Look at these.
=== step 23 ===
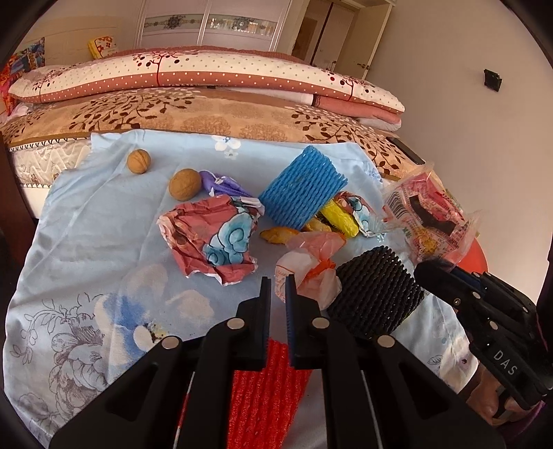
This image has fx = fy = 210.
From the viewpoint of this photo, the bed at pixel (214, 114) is 408 millimeters away.
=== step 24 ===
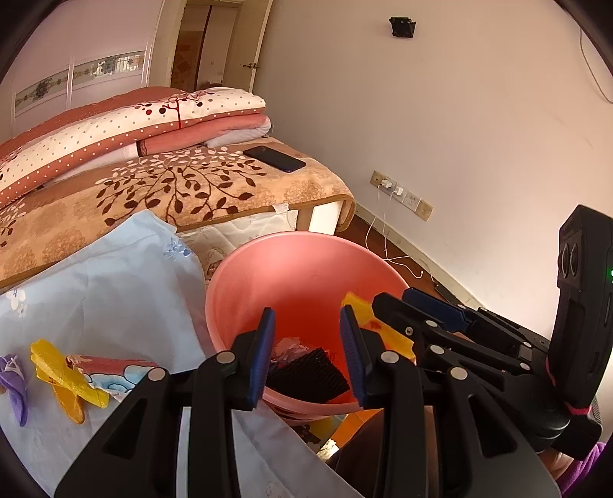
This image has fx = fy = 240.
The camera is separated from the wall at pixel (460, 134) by 857 millimeters.
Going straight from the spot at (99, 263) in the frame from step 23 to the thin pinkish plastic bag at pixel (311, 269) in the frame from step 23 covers 186 millimeters.
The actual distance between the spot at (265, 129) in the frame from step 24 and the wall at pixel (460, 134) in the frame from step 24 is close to 914 millimeters.
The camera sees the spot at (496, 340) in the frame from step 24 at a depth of 112 millimeters.
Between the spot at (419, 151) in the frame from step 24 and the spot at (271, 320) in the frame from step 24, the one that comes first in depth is the spot at (271, 320) in the frame from step 24.
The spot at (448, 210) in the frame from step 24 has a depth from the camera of 1032 millimeters.
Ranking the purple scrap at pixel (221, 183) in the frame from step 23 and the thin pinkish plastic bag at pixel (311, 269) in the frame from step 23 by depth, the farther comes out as the purple scrap.
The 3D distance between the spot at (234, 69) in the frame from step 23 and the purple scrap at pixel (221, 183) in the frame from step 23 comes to 493 millimeters.
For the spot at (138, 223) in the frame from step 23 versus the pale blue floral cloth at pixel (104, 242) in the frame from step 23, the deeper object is the spot at (138, 223) in the frame from step 23.
